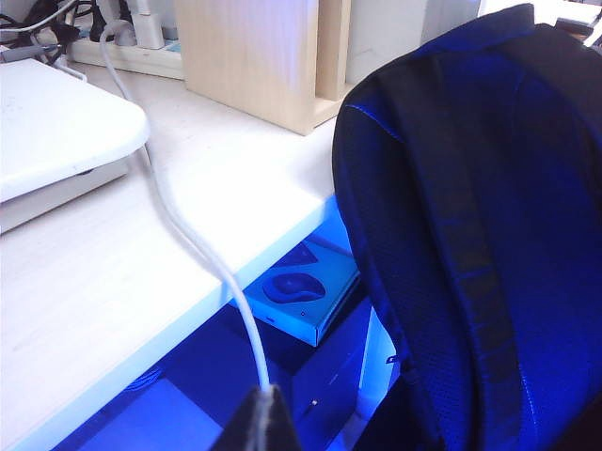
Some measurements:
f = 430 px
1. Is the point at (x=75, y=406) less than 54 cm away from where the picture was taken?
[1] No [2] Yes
[2]
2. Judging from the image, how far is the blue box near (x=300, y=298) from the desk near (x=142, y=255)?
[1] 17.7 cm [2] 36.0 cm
[2]
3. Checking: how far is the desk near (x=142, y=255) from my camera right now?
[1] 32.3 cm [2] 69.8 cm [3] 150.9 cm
[1]
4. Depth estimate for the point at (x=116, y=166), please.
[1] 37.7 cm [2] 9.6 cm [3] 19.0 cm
[1]
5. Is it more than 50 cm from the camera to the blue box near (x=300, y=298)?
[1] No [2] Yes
[2]
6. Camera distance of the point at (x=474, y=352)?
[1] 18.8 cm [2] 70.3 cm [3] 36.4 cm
[3]
